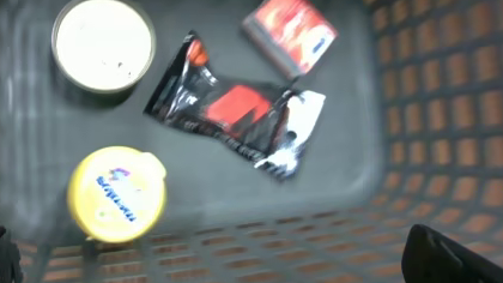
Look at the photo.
Horizontally, the small red box at (290, 31) is offset from the gripper to the right.
The axial distance from the jaws to the small red box at (290, 31) is 275 millimeters.
Only counting the approach direction, the yellow-lidded tub at (117, 194) is forward of the fingertip plane by 109 millimeters.
